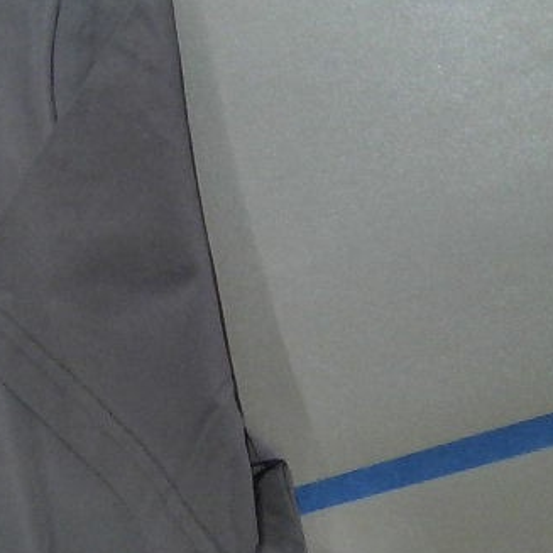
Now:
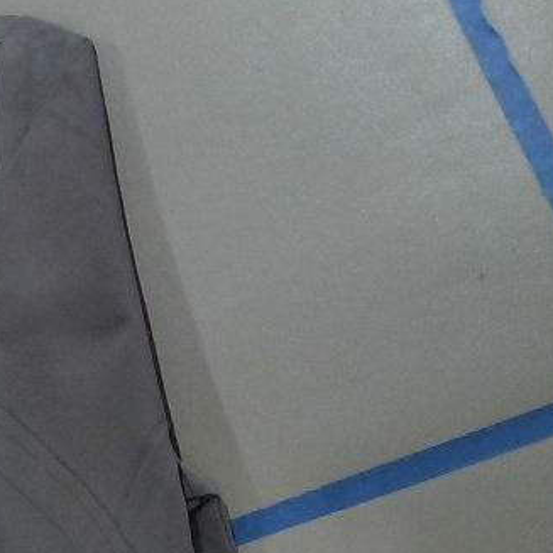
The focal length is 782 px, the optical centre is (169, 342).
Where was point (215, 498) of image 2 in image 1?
[280, 463]
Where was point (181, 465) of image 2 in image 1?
[246, 428]
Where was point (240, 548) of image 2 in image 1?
[304, 517]
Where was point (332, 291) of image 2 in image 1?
[419, 252]
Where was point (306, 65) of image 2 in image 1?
[404, 7]
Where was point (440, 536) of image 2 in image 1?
[524, 516]
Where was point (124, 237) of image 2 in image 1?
[193, 184]
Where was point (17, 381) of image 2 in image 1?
[70, 331]
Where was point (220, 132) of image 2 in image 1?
[304, 76]
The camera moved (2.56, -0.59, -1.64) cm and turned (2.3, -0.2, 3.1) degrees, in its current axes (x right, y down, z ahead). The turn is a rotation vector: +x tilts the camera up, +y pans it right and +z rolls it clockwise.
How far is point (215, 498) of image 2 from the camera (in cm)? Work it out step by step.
Same point in image 1: (280, 463)
Lens distortion: small
With the camera's turn undone = (280, 463) rotated by (-2.3, 0.2, -3.1) degrees = (291, 489)
Shift in x = 291 - 215 = 76 px
Pixels from centre = 291 - 169 = 122 px
Depth = (focal length * move right - pixels from centre * move ahead) / shift = (782 * 2.56 - 122 * (-1.64)) / 76 = (2001.92 - (-200.08)) / 76 = 2202 / 76 = 29.0 cm
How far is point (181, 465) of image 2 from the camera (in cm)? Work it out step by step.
Same point in image 1: (246, 428)
Lens distortion: small
With the camera's turn undone = (246, 428) rotated by (-2.3, 0.2, -3.1) degrees = (255, 456)
Shift in x = 255 - 181 = 74 px
Pixels from centre = 255 - 169 = 86 px
Depth = (focal length * move right - pixels from centre * move ahead) / shift = (782 * 2.56 - 86 * (-1.64)) / 74 = (2001.92 - (-141.04)) / 74 = 2142.96 / 74 = 29.0 cm
